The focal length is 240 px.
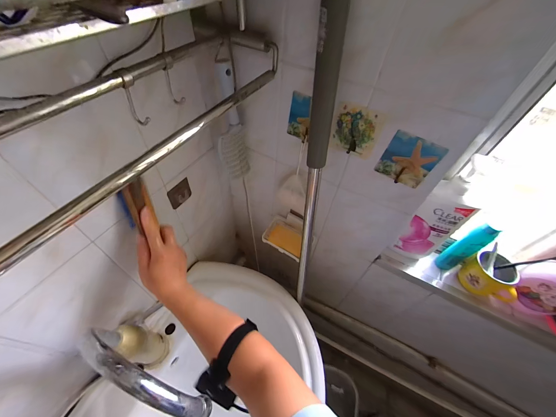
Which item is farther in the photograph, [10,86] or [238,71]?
[238,71]

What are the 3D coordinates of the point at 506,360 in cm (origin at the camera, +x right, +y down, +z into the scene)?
(64.0, 42.7, 66.0)

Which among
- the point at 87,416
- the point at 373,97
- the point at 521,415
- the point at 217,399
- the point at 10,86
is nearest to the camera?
the point at 10,86

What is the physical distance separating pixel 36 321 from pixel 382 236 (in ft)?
2.145

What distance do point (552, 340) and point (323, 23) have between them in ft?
2.592

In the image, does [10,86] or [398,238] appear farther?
[398,238]

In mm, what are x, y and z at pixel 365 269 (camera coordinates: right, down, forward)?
(238, 167, 640)

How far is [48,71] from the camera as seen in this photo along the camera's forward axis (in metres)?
0.248

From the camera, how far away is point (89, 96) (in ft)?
0.760

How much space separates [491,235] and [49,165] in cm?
73.7

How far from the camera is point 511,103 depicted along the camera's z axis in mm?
357

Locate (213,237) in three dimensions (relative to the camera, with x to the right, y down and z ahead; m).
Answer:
(-0.206, 0.091, 0.747)

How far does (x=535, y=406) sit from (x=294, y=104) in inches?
45.35

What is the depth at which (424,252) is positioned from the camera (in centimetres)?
56.3

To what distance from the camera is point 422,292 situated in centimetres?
60.9

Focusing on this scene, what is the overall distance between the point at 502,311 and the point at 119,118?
85.4 cm

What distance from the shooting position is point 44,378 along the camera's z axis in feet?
1.329

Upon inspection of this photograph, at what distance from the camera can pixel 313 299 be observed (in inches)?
40.24

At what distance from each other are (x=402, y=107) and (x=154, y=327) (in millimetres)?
703

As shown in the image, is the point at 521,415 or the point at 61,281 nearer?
the point at 61,281

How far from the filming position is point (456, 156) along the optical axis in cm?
34.4

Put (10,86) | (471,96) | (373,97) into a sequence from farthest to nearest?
(373,97)
(471,96)
(10,86)

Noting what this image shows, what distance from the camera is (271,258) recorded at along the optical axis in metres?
0.963
